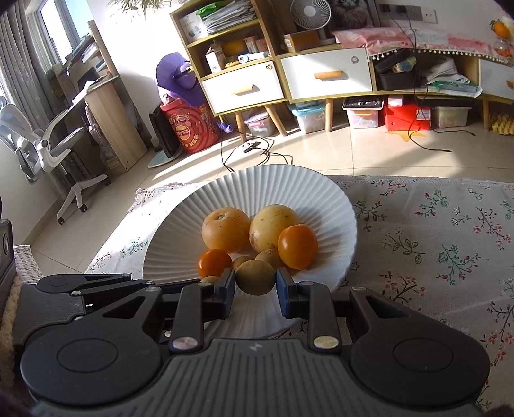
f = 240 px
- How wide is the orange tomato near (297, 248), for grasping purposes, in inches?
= 1.2
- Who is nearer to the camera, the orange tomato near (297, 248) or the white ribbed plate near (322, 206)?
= orange tomato
